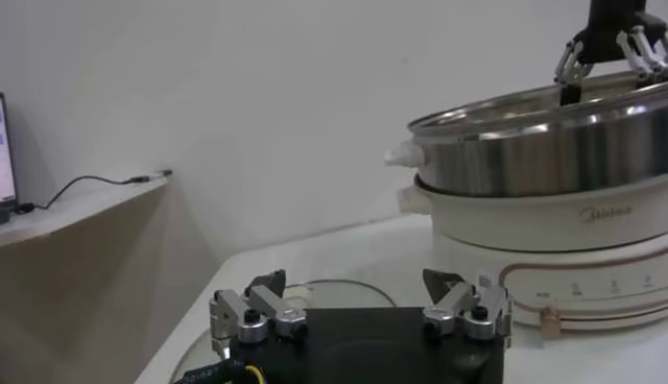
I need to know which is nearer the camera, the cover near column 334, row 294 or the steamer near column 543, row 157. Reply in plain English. The nearer to the camera, of the cover near column 334, row 294 and the steamer near column 543, row 157, is the steamer.
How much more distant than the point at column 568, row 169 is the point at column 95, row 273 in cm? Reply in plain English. Measured from the camera, the point at column 95, row 273 sits behind the point at column 568, row 169 by 55 centimetres.
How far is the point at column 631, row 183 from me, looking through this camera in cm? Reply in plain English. The point at column 631, row 183 lies at roughly 27 centimetres from the camera.
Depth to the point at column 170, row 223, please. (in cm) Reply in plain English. Looking through the camera, the point at column 170, row 223 is about 79 centimetres away.
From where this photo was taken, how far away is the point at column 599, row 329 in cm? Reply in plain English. The point at column 599, row 329 has a depth from the camera of 33 centimetres.
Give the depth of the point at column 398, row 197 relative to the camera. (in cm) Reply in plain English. The depth of the point at column 398, row 197 is 45 centimetres.
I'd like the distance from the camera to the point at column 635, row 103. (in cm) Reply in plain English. From the lens, the point at column 635, row 103 is about 25 centimetres away.
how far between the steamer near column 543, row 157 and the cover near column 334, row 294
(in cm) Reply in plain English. From the steamer near column 543, row 157 to the cover near column 334, row 294 it is 34 centimetres.
